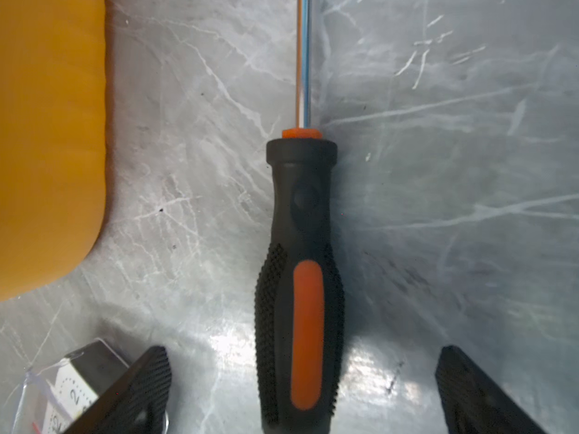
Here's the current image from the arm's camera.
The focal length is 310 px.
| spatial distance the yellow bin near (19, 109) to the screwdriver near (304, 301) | 4.4in |
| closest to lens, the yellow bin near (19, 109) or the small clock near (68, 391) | The yellow bin |
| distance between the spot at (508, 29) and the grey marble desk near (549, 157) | 1.6in |
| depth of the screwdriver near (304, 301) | 3.9in |
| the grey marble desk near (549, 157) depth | 3.7in |
